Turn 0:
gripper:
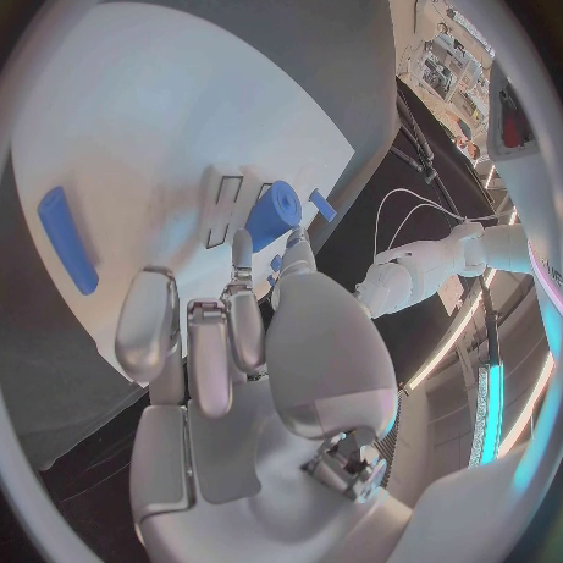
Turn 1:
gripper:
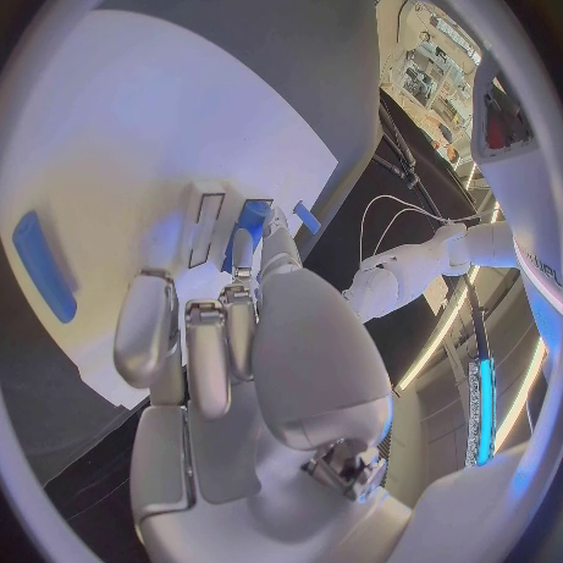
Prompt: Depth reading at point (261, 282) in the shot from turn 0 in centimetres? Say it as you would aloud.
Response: thirty-six centimetres

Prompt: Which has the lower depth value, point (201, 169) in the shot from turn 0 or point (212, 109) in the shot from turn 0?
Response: point (212, 109) in the shot from turn 0

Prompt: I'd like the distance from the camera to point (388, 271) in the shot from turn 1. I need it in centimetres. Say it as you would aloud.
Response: thirty centimetres

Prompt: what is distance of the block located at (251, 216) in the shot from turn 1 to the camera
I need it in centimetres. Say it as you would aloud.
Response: twelve centimetres

